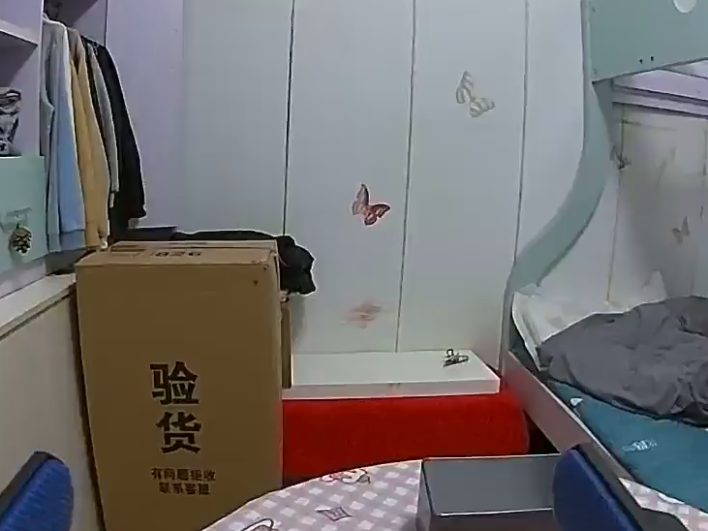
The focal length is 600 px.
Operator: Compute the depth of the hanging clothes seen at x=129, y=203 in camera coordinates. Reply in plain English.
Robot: Approximately 66.1 inches.
